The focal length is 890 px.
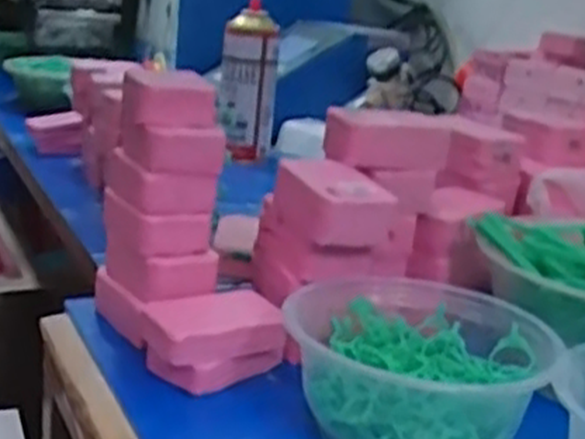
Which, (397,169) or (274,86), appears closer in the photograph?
(397,169)

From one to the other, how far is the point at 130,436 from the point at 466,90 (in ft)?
2.71

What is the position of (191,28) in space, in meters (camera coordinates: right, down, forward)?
(-0.147, -0.278, 1.294)

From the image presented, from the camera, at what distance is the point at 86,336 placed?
52.6 centimetres

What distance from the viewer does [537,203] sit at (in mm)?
620

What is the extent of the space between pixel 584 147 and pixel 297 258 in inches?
11.54

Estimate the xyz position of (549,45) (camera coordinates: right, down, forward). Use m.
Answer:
(0.293, -0.199, 1.032)

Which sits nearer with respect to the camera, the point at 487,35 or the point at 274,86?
the point at 274,86

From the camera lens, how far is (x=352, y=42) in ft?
3.77

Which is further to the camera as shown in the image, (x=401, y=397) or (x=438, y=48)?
(x=438, y=48)

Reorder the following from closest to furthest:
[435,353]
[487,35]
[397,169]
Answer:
1. [435,353]
2. [397,169]
3. [487,35]

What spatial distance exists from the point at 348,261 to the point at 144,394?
5.36 inches

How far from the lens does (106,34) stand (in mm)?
1374

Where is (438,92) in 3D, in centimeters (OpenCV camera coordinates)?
(20.2, -17.7, 124.8)

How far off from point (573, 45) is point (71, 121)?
0.57 metres

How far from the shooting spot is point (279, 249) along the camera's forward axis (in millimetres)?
516

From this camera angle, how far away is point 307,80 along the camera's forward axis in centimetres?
111.0

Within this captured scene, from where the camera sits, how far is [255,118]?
1021mm

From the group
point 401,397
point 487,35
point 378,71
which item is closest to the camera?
point 401,397

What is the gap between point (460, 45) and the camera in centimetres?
130.7

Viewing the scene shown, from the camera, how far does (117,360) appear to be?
0.51 meters

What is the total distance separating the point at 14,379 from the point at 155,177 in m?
0.46

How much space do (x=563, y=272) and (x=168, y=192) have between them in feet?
0.74
